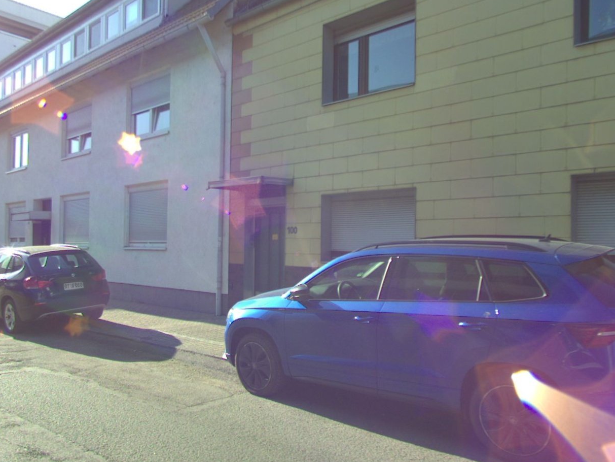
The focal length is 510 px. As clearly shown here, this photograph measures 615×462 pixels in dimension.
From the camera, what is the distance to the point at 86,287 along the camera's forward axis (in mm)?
9190

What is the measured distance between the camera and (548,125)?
6.67 metres

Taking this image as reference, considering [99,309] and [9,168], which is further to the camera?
[9,168]

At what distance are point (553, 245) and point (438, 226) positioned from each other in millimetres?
1536

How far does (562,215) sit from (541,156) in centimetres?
78

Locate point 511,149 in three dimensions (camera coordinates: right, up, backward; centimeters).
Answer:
(269, 106, -696)

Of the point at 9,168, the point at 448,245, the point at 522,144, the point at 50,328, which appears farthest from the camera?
the point at 9,168

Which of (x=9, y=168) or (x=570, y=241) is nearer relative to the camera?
(x=570, y=241)

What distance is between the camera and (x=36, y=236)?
53.5 ft

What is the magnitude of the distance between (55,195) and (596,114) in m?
14.8

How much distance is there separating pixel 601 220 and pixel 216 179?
7.07 meters

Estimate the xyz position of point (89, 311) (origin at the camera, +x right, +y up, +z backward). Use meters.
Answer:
(-4.12, -1.49, -9.29)

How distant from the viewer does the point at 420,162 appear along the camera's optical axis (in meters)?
7.78

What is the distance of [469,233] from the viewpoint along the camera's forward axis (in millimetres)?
7302

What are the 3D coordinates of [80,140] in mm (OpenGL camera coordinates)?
(-6927, 2666, -14988)

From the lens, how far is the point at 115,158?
13.4 meters

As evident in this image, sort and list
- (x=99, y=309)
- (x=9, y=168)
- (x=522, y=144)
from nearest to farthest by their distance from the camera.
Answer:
(x=522, y=144) < (x=99, y=309) < (x=9, y=168)

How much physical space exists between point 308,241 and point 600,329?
5817mm

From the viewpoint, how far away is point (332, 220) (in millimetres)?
9118

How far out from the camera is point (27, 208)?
56.0 feet

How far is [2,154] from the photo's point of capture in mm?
18877

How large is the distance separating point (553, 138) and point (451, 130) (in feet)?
4.49

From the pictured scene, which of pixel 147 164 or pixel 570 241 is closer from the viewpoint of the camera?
pixel 570 241
